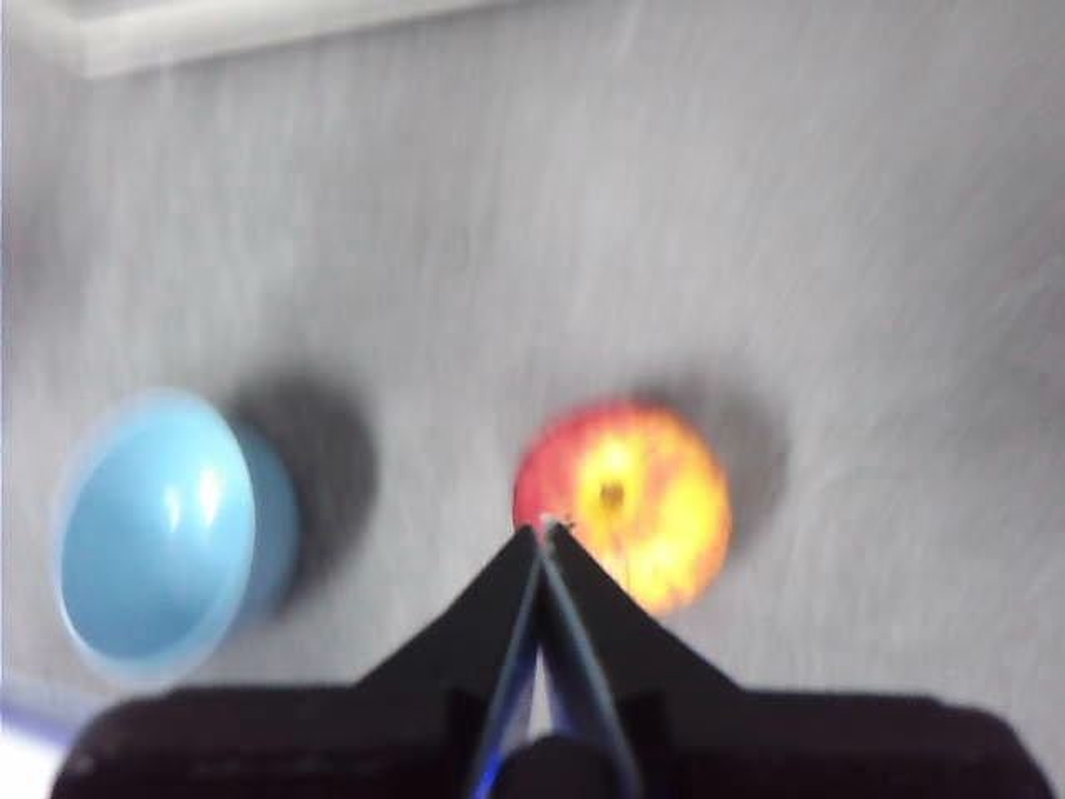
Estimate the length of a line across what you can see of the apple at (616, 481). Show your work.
True size ≈ 7.4 cm
Edge pixels: (541, 432), (725, 553)
Size in the image = √((725 − 541)² + (553 − 432)²) = 220 px
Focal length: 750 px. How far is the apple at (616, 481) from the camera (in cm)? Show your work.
Depth = focal length × true size ÷ size in the image = 750 × 7.4 ÷ 220 = 25.2 cm
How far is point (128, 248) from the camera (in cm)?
46.5
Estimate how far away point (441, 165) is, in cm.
38.3
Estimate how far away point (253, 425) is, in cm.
39.5
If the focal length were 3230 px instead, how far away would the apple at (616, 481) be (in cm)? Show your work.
Depth = focal length × true size ÷ size in the image = 3230 × 7.4 ÷ 220 = 108.6 cm
